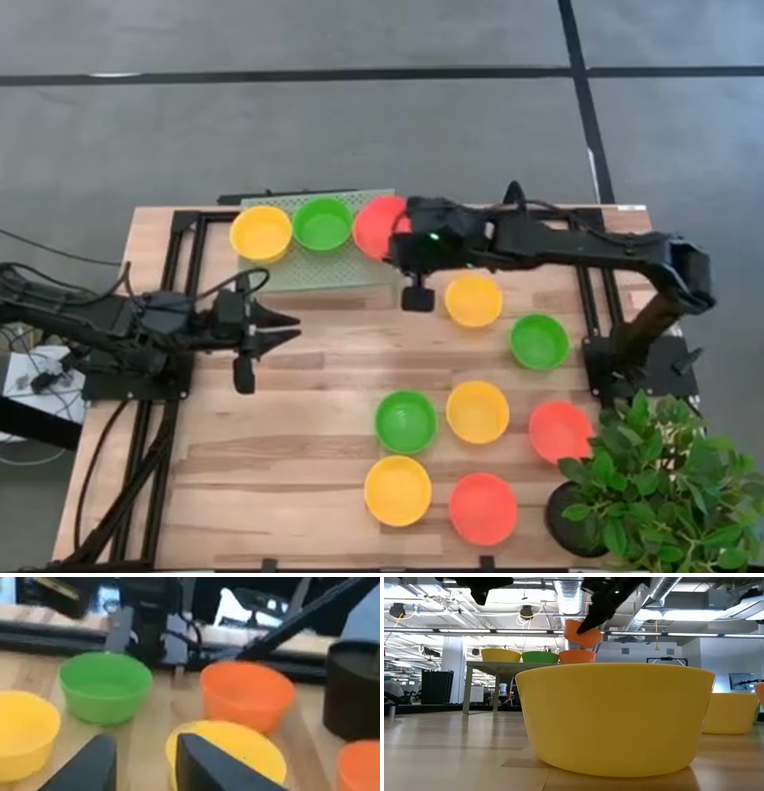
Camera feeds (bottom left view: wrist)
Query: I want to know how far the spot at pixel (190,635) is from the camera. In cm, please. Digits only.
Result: 81.4
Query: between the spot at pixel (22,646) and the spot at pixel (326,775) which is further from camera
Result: spot at pixel (22,646)
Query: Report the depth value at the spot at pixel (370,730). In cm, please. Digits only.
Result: 62.4
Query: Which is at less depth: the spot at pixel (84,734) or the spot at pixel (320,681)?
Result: spot at pixel (84,734)
